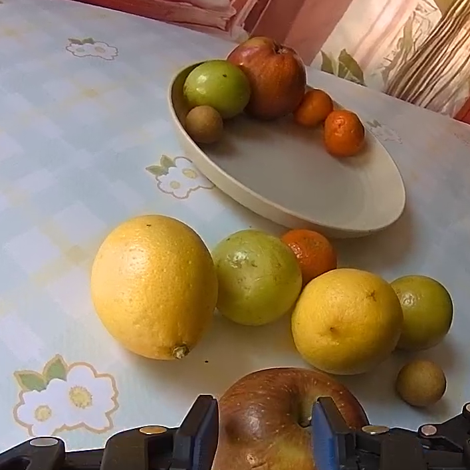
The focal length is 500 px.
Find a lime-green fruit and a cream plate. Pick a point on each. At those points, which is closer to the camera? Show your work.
Lime-green fruit: at (425, 309), depth: about 27.7 cm
Cream plate: at (326, 199), depth: about 36.3 cm
Compare the depths: 27.7 < 36.3
Closer: lime-green fruit
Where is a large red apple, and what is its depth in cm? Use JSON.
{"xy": [272, 459], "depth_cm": 15.3}
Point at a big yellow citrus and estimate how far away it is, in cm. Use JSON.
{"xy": [153, 286], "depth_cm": 18.8}
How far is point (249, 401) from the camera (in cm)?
16.3
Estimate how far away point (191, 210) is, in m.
0.299
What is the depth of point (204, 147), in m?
0.335
